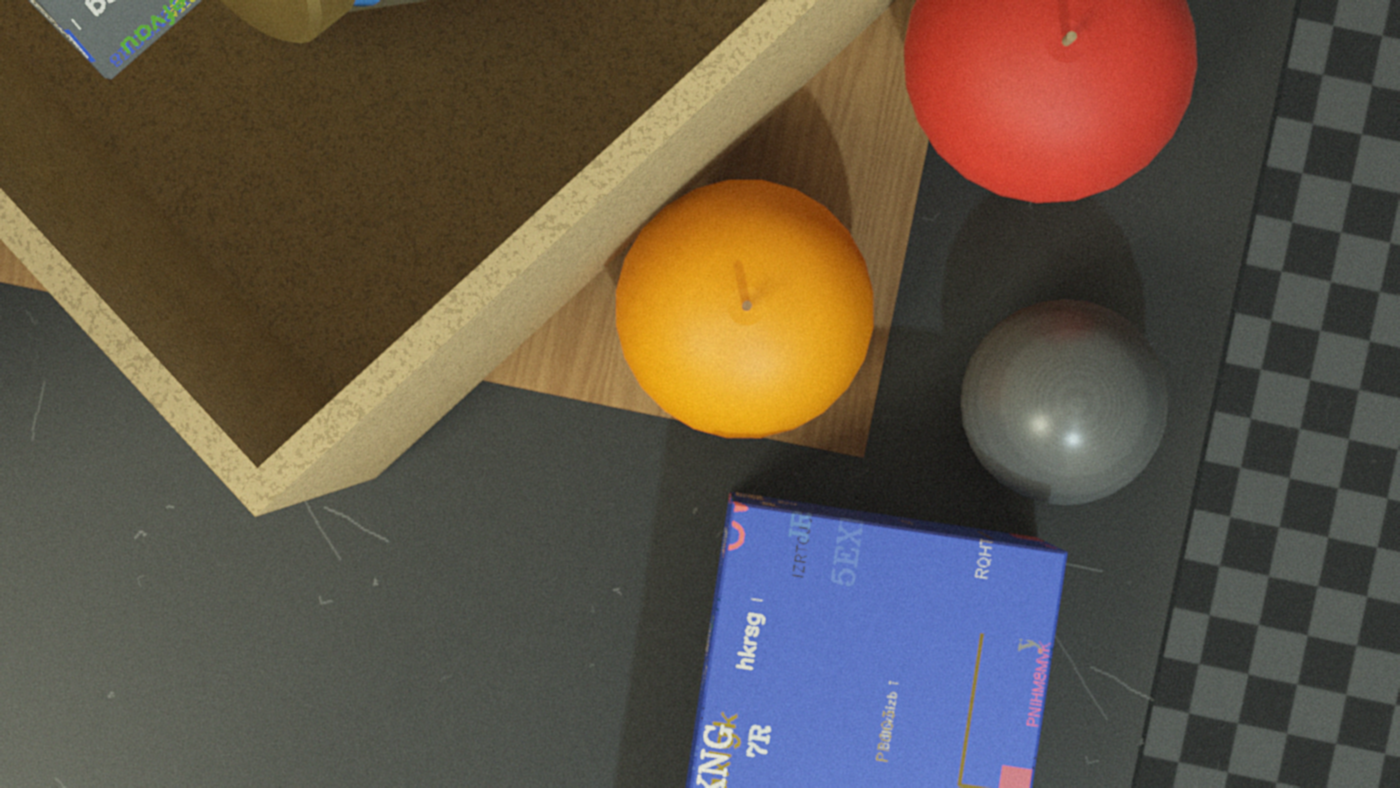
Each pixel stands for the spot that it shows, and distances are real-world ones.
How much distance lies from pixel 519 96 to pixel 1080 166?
6.46 inches

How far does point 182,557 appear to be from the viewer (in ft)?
2.679

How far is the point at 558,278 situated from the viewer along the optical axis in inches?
27.58

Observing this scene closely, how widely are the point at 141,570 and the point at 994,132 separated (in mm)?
274

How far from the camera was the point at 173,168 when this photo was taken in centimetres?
81.1

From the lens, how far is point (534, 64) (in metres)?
0.811

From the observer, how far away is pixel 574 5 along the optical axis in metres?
0.811

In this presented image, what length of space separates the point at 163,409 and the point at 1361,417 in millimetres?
985

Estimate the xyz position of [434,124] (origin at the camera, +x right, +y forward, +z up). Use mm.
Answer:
(-76, 811, 77)

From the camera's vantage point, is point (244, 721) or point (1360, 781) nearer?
point (244, 721)

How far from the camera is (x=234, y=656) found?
0.817 m

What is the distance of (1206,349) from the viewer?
816mm

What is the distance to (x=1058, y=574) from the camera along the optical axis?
751 millimetres

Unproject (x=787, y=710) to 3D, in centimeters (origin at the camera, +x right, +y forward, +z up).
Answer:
(2.3, 75.1, -8.3)

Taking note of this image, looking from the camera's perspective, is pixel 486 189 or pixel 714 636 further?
pixel 486 189

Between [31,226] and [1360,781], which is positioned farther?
[1360,781]

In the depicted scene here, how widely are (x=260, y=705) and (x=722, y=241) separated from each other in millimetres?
195

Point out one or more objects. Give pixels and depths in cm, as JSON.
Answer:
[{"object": "ball", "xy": [1064, 402], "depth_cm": 76.0}]
